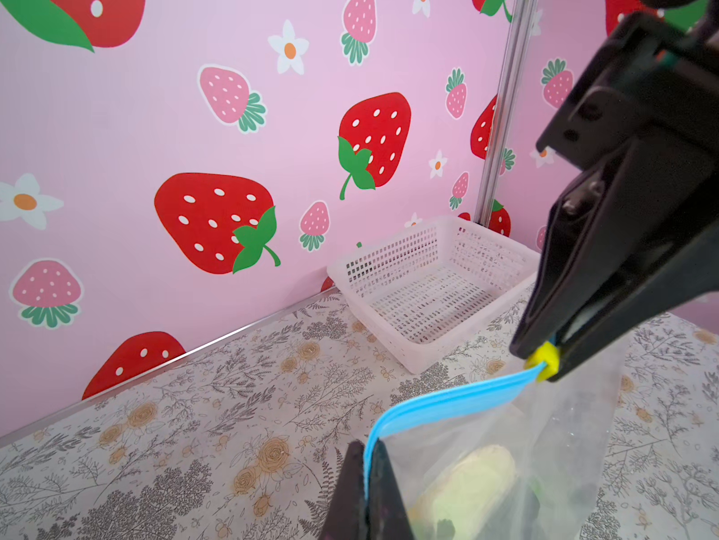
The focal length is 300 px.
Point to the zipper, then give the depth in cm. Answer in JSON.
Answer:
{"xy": [462, 393], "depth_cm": 10.0}

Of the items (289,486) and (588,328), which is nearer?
(588,328)

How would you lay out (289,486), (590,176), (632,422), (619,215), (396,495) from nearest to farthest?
(396,495)
(619,215)
(590,176)
(289,486)
(632,422)

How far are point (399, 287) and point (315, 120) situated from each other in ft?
1.15

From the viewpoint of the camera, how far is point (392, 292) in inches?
25.84

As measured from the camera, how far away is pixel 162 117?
42.6 centimetres

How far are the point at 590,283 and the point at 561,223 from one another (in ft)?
0.15

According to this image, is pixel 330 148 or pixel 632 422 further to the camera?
pixel 330 148

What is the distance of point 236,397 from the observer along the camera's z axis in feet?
1.56

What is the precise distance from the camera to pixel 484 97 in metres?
0.76

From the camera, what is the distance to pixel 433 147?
0.73 m

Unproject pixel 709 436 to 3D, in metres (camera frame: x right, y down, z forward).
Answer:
(0.482, 0.213, 0.391)

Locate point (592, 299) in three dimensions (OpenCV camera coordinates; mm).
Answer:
(101, 12, 127)

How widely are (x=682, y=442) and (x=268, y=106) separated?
0.75 m

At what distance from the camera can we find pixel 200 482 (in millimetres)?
381

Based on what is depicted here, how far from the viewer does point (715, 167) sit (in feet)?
0.29

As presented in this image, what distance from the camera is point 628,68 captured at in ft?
0.31

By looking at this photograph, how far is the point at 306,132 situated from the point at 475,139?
48.1 centimetres
